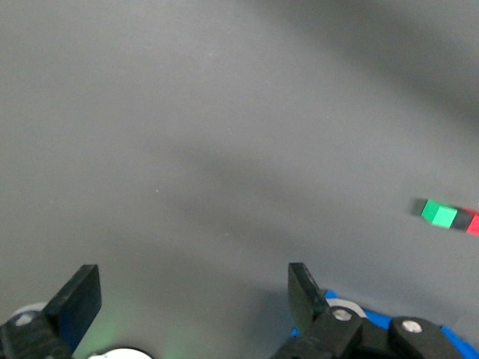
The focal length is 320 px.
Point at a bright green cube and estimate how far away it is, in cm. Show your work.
Location: (441, 215)
Endpoints: (434, 224), (443, 204)
Apparent size = √((443 - 434)² + (224 - 204)²) = 22 px
Physical size ≈ 4.0 cm
Depth = focal length × physical size / apparent size = 320 × 4.0 / 22 = 58.2 cm
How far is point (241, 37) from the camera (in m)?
0.54
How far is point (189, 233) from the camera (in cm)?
63.4
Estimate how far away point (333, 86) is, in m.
0.56
